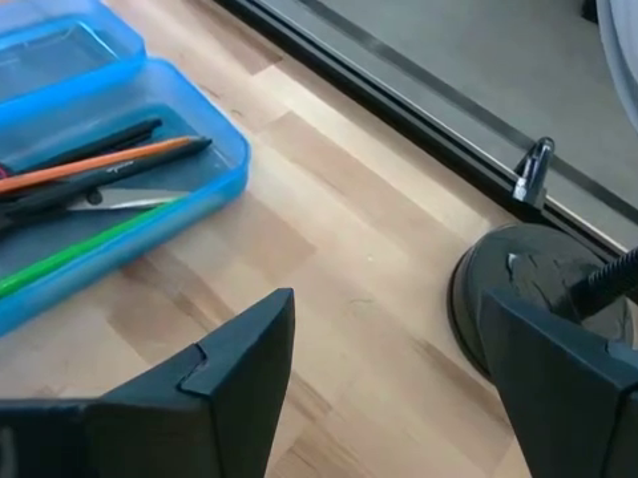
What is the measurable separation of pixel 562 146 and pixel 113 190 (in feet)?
6.233

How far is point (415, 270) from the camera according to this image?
1.042ft

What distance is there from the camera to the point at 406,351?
0.941 ft

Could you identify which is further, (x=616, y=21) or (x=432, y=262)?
(x=432, y=262)

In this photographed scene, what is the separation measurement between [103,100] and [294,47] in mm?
178

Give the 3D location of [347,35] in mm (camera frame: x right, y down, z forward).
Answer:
(132, -925, 1953)

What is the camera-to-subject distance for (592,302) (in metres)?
0.278

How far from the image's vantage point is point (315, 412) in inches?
10.36

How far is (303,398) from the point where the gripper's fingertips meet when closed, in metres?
0.180

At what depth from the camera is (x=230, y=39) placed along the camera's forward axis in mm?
432

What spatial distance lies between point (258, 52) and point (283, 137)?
4.44 inches

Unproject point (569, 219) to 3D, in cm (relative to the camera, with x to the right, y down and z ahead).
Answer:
(20.5, -1.6, 33.6)

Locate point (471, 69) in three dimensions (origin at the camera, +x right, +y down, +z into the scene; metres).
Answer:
(0.704, -0.784, 1.941)

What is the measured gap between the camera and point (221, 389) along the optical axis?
62 millimetres

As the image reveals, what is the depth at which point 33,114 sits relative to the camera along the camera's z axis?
1.109ft

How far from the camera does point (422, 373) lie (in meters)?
0.280

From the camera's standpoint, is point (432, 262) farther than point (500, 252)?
Yes

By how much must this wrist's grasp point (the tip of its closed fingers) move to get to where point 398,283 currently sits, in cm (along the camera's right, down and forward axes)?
(3.8, 1.4, 20.3)

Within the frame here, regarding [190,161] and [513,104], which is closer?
[190,161]

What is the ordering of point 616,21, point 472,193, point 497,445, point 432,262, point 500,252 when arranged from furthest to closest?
point 472,193 → point 432,262 → point 500,252 → point 497,445 → point 616,21

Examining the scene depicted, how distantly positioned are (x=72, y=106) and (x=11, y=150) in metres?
0.054

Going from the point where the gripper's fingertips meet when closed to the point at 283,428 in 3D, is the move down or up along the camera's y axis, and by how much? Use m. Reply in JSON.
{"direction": "down", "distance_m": 0.093}

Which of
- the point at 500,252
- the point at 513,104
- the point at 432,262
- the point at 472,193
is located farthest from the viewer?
the point at 513,104

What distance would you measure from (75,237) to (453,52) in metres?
2.061

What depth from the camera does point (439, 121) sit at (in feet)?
1.267

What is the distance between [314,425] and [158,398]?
22.1 centimetres

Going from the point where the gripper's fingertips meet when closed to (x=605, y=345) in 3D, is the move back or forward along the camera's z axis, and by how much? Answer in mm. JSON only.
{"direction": "back", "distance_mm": 37}
